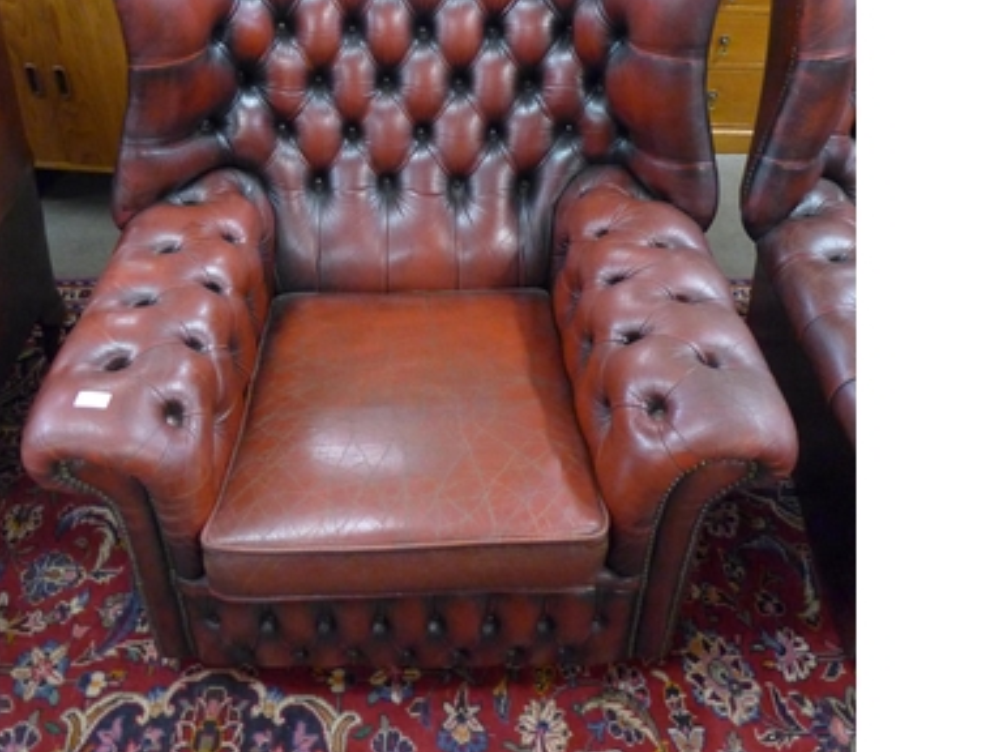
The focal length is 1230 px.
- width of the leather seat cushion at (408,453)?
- 50 cm
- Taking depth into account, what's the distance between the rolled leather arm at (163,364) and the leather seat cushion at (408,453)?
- 36 cm
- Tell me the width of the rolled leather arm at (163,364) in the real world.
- 25 cm
